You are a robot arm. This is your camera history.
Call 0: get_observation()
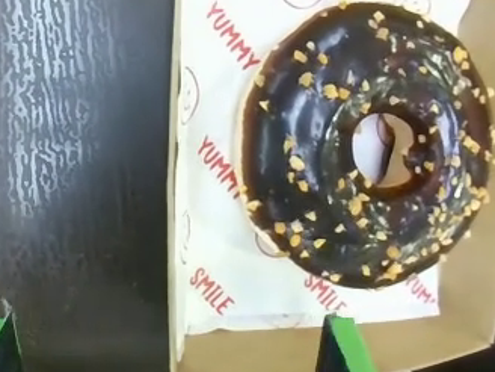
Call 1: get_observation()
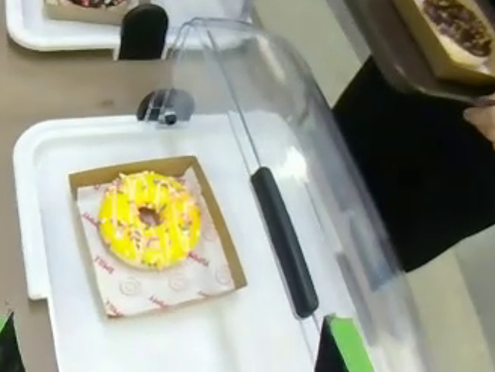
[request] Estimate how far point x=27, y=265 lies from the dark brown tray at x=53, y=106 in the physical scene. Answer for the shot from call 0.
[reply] Roughly 57 millimeters
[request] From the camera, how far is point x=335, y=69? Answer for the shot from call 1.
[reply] Roughly 2102 millimeters
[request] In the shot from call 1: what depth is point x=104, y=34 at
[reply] Roughly 596 millimeters
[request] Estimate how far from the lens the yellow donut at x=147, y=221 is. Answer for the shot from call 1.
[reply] Roughly 490 millimeters
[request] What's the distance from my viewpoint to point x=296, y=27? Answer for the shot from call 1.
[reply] Roughly 2155 millimeters
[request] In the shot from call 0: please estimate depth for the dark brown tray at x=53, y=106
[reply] Roughly 171 millimeters
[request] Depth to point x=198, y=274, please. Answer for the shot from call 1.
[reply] Roughly 492 millimeters
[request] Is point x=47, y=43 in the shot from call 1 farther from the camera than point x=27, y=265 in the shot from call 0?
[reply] Yes
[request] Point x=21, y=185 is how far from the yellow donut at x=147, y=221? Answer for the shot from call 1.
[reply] Roughly 119 millimeters
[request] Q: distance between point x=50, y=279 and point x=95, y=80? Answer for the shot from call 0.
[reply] Roughly 72 millimeters
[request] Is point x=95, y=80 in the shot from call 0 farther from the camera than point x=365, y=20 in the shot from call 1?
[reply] No
